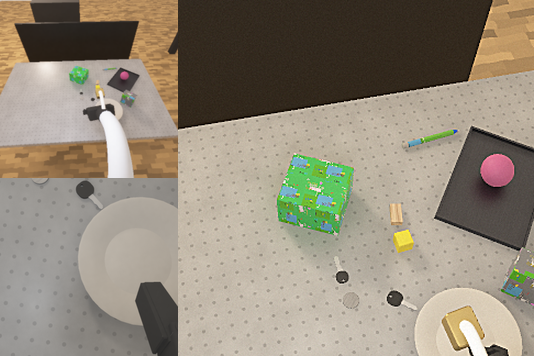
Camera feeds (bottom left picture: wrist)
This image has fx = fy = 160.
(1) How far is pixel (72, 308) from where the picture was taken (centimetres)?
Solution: Pixel (72, 308) is at a depth of 19.8 cm.
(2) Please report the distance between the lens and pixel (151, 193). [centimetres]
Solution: The depth of pixel (151, 193) is 22.0 cm.
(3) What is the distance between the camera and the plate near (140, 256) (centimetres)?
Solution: The plate near (140, 256) lies at roughly 20.5 cm from the camera.
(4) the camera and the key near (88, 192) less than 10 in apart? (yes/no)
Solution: Yes
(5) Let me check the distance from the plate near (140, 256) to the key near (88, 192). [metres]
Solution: Measured in 3D, the distance from the plate near (140, 256) to the key near (88, 192) is 0.111 m.
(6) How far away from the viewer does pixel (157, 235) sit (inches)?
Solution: Relative to the camera, pixel (157, 235) sits at a depth of 8.2 in.
